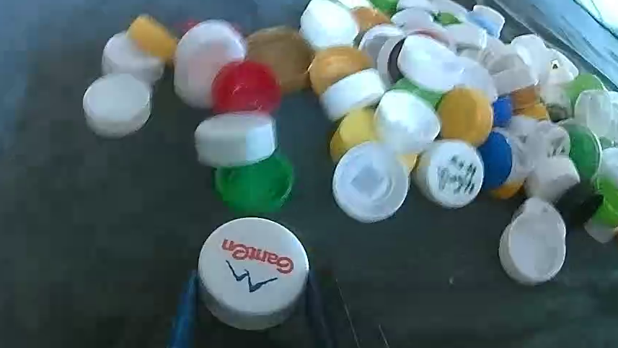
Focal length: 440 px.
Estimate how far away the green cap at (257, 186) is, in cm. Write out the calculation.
True size ≈ 3.0 cm
Edge pixels: (219, 197), (294, 177)
Size in pixels = sqrt((294 - 219)^2 + (197 - 177)^2) = 78 px
Depth = focal length * true size / size in pixels = 440 * 3.0 / 78 = 16.9 cm
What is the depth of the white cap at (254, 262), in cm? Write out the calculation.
True size ≈ 3.2 cm
Edge pixels: (233, 327), (269, 220)
Size in pixels = sqrt((269 - 233)^2 + (327 - 220)^2) = 113 px
Depth = focal length * true size / size in pixels = 440 * 3.2 / 113 = 12.5 cm
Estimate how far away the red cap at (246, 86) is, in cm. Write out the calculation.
True size ≈ 3.1 cm
Edge pixels: (211, 86), (280, 86)
Size in pixels = 280 - 211 = 69 px
Depth = focal length * true size / size in pixels = 440 * 3.1 / 69 = 19.8 cm
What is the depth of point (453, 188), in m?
0.178
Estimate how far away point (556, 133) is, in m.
0.193
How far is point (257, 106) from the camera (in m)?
0.191
